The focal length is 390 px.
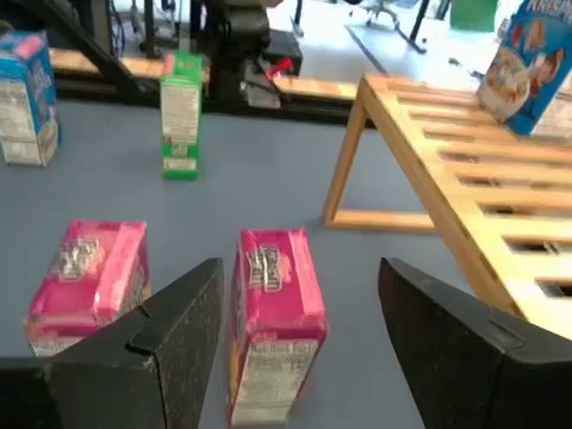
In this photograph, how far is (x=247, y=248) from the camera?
216mm

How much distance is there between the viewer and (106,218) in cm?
38.5

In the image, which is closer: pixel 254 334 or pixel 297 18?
pixel 254 334

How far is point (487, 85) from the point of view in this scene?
31.9 centimetres

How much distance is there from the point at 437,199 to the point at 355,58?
351.2 cm

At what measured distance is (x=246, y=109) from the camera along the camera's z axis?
0.601 m

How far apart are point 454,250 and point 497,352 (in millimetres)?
147

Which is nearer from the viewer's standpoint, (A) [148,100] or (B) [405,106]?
(B) [405,106]

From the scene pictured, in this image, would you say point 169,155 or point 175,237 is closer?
point 175,237

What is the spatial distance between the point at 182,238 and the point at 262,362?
212 mm

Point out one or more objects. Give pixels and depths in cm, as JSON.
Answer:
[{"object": "pink box", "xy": [277, 310], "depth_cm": 18.5}]

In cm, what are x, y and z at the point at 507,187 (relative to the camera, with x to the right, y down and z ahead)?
(12.2, -1.5, 21.9)

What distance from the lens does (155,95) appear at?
1.899ft

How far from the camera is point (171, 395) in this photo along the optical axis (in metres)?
0.064

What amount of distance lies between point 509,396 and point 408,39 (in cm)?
476.0

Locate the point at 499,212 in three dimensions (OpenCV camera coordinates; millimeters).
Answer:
(113, -1, 209)

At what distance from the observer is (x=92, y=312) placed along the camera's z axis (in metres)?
0.169

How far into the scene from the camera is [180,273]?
34.9cm
